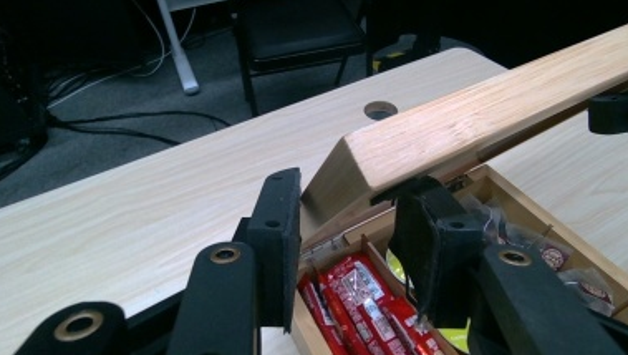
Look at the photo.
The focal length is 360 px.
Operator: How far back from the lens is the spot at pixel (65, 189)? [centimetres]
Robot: 44.8 centimeters.
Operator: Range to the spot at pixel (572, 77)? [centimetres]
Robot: 9.8 centimeters.
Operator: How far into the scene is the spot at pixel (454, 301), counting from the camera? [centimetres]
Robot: 7.6 centimeters.
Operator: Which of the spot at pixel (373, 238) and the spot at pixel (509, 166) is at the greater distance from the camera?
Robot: The spot at pixel (509, 166).
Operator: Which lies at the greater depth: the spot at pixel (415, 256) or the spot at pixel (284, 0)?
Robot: The spot at pixel (284, 0).
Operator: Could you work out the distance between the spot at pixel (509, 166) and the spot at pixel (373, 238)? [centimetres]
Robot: 25.1 centimeters.
